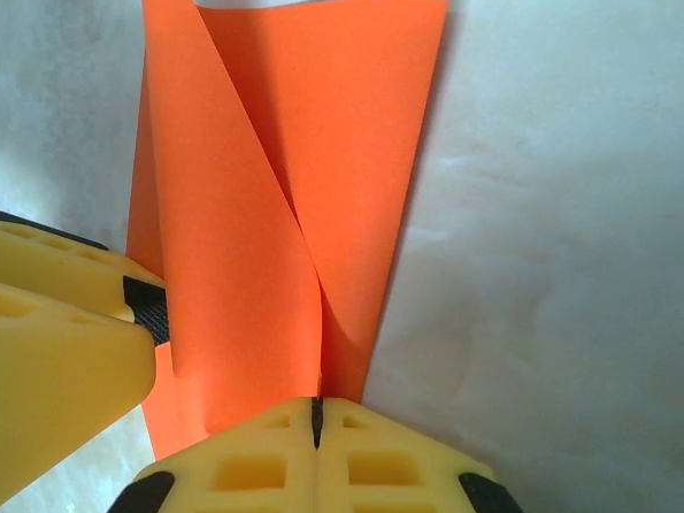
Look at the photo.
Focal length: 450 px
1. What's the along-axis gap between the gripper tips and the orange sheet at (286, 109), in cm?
3 cm in the pointing direction.
